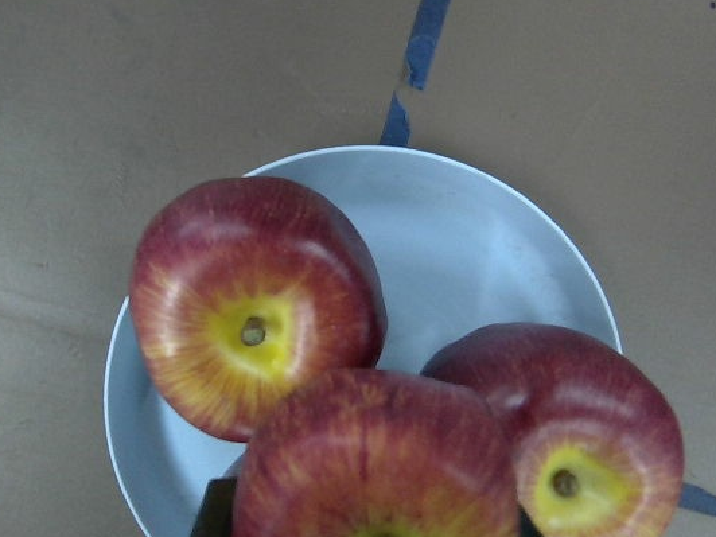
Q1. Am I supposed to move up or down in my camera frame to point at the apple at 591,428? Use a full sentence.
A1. In the camera picture, the vertical way to aim at the apple at 591,428 is up.

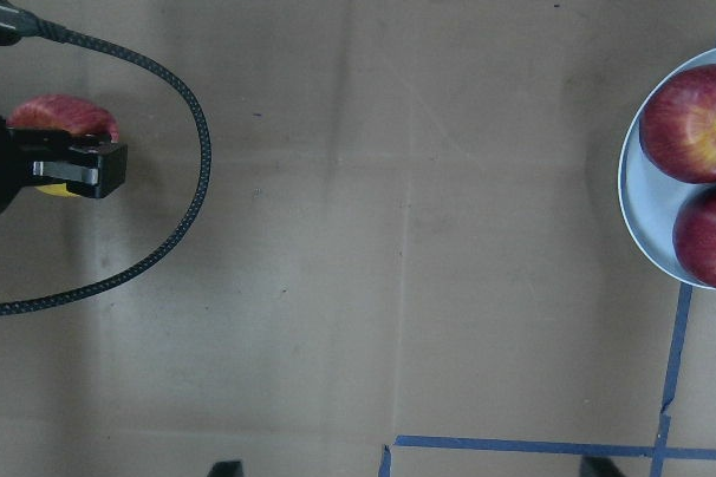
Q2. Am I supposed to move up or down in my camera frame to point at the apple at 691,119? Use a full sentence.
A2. In the camera picture, the vertical way to aim at the apple at 691,119 is up.

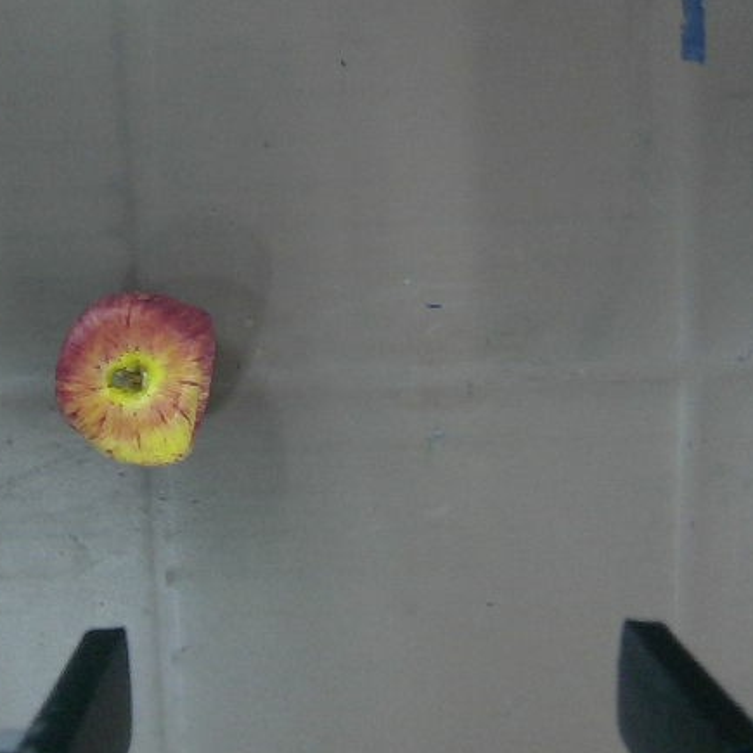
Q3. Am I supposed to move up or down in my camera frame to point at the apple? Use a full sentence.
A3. In the camera picture, the vertical way to aim at the apple is up.

